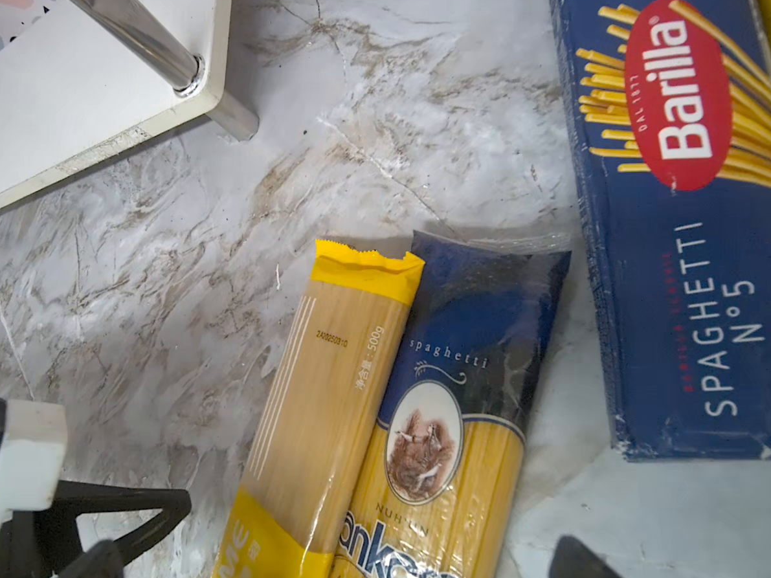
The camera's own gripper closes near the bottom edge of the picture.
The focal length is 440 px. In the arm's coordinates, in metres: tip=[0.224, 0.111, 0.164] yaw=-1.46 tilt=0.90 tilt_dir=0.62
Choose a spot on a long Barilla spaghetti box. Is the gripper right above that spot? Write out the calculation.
Long Barilla spaghetti box: at (700, 230)
Where the gripper would land: (479, 502)
Error right in the picture ~ 0.096 m
Error up in the picture ~ 0.096 m
Picture right, in the arm's axes = (cos(yaw), sin(yaw)) = (cos(-1.46), sin(-1.46)) = (0.111, -0.994)
Picture up, in the arm's axes = (-sin(yaw), cos(yaw)) = (0.994, 0.111)
Move = error right * picture right + error up * picture up = 0.096 * (0.111, -0.994) + 0.096 * (0.994, 0.111) = (0.106, -0.085) m
Target = tip + move = (0.224, 0.111) + (0.106, -0.085) = (0.330, 0.026) m
Length of the move = sqrt(0.106**2 + (-0.085)**2) = 0.136 m
Lined up (within 0.02 m)? 0.136 >= 0.02, so no
